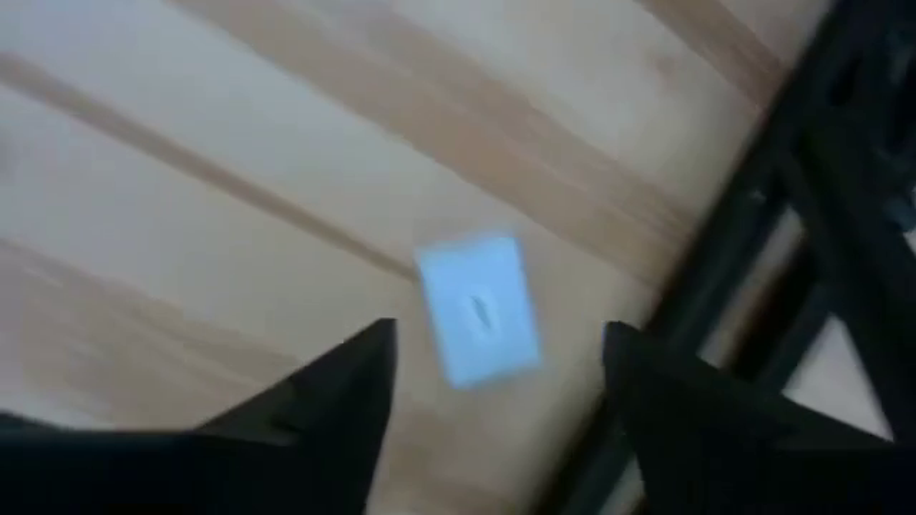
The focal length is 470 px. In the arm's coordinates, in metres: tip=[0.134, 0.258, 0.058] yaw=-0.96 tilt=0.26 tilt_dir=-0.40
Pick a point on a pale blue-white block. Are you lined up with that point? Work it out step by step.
Pale blue-white block: pixel (480, 311)
Spot straight below the gripper: (446, 268)
Offset right in the picture ≈ 0.013 m
Offset up in the picture ≈ -0.019 m
Picture right, in the arm's axes = (cos(yaw), sin(yaw)) = (cos(-0.96), sin(-0.96)) = (0.574, -0.819)
Picture up, in the arm's axes = (-sin(yaw), cos(yaw)) = (0.819, 0.574)
Move = offset right × picture right + offset up × picture up = 0.013 × (0.574, -0.819) + (-0.019) × (0.819, 0.574) = (-0.008, -0.022) m
Target = tip + move = (0.134, 0.258) + (-0.008, -0.022) = (0.126, 0.236) m
Length of the move = √((-0.008)² + (-0.022)²) = 0.023 m
Lined up (within 0.02 m)? 0.023 ≥ 0.02, so no
